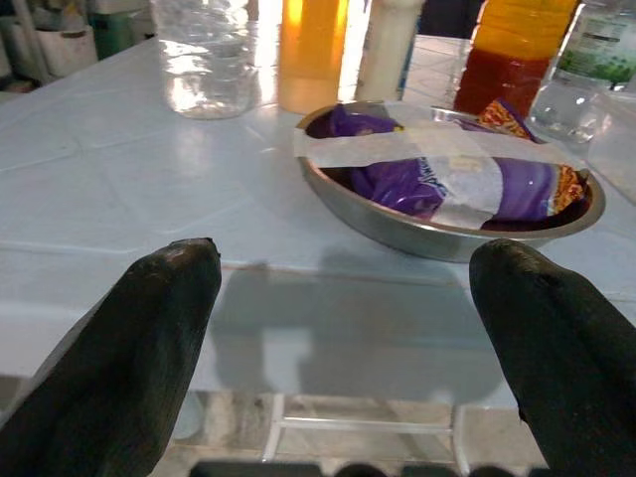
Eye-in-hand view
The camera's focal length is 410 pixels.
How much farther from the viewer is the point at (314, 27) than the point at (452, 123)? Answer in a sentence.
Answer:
Measured from the camera, the point at (314, 27) sits behind the point at (452, 123) by 2.2 inches.
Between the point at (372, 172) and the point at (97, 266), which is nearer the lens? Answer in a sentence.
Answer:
When the point at (97, 266) and the point at (372, 172) are compared by distance to the camera, the closer is the point at (97, 266).
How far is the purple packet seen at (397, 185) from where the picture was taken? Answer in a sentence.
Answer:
Seen from the camera, the purple packet seen at (397, 185) lies at a depth of 7.3 inches.
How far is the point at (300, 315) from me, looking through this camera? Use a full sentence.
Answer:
The distance between the camera and the point at (300, 315) comes out to 6.2 inches.
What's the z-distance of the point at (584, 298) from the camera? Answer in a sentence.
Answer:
From where the picture was taken, the point at (584, 298) is about 2.7 inches away.
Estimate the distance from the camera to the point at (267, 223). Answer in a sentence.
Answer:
The camera is separated from the point at (267, 223) by 7.8 inches.
